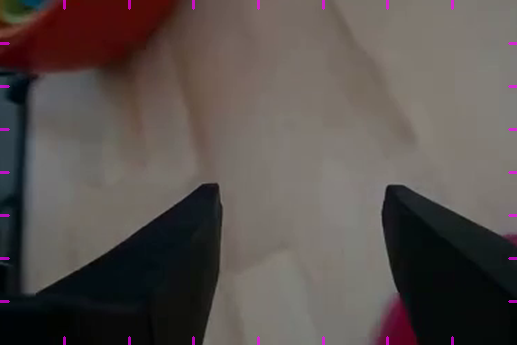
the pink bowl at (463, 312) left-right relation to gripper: Right
